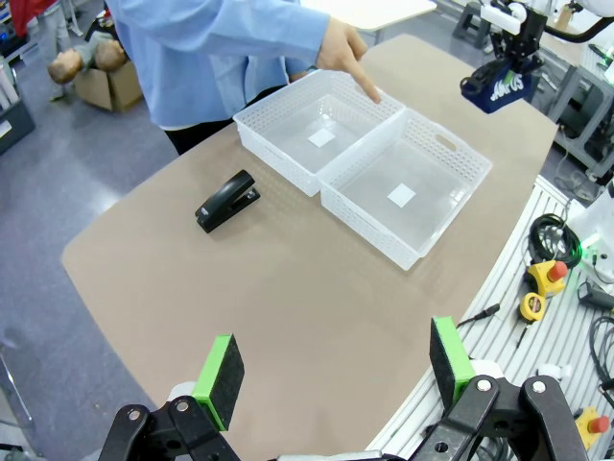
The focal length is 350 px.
Prompt: Could you estimate how far the distant pouch at pixel <497, 83> is from the camera?
A: 35.6 cm
B: 54.8 cm
C: 23.2 cm
D: 84.4 cm
Response: B

Prompt: How far is the spot at pixel <44, 254> from me, looking through this camera?
A: 150.2 cm
B: 274.4 cm
C: 501.3 cm
Response: A

Prompt: Depth of the spot at pixel <528, 238> minus depth of the spot at pixel <125, 362>?
A: 73.2 cm
B: 34.1 cm
Response: B

Prompt: Going by depth from the camera, is the spot at pixel <83, 120> the nearer one relative to the stapler at pixel <227, 200>?
A: Yes
B: No
Response: B

Prompt: Figure out whether the spot at pixel <378, 316> or the spot at pixel <463, 118> is nearer the camera.
A: the spot at pixel <463, 118>
B: the spot at pixel <378, 316>
Response: B

Prompt: What is the distance between the camera and the spot at pixel <183, 222>?
A: 27.4 cm
B: 58.5 cm
C: 12.9 cm
Response: B

